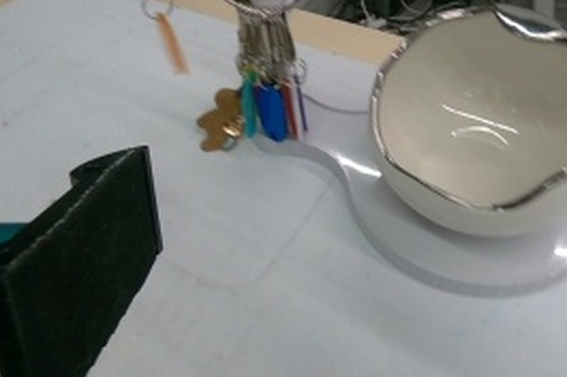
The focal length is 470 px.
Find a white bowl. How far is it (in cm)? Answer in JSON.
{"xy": [495, 99], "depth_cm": 30.1}
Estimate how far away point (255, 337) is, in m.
0.256
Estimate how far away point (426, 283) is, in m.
0.273
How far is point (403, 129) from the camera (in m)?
0.289
